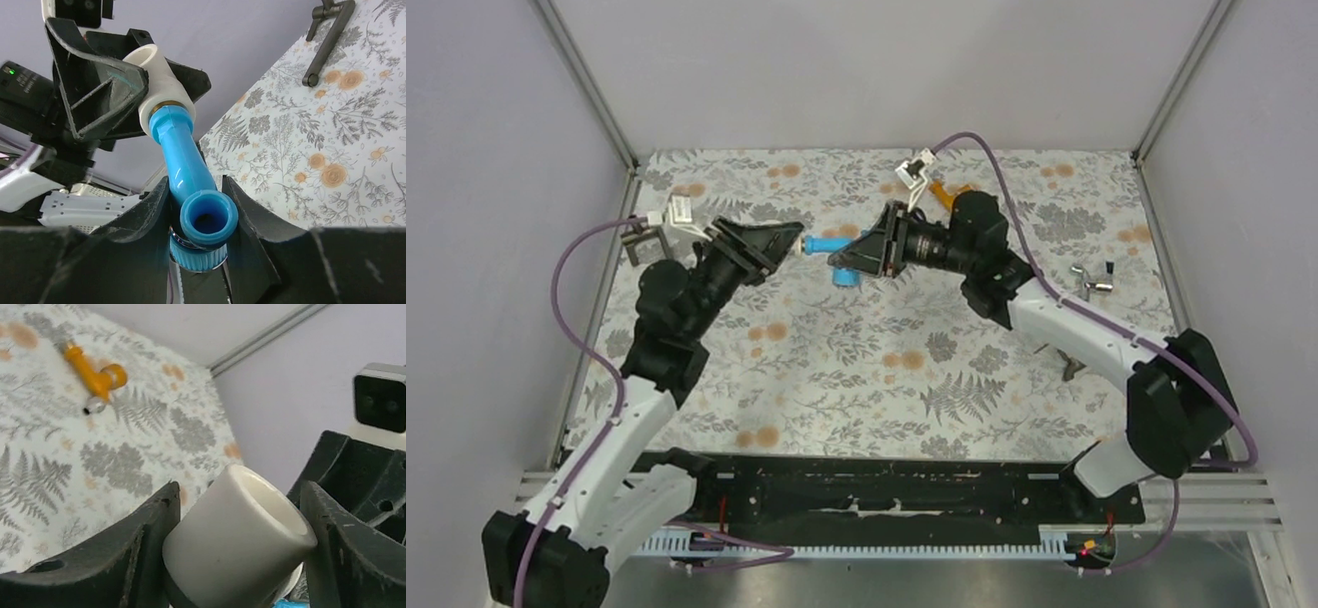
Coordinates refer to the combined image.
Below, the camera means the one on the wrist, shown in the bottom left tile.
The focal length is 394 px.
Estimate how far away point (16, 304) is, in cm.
53.9
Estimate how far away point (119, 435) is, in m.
0.602
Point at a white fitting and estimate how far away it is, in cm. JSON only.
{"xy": [256, 507], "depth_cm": 10.1}
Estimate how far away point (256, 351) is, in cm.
99.1
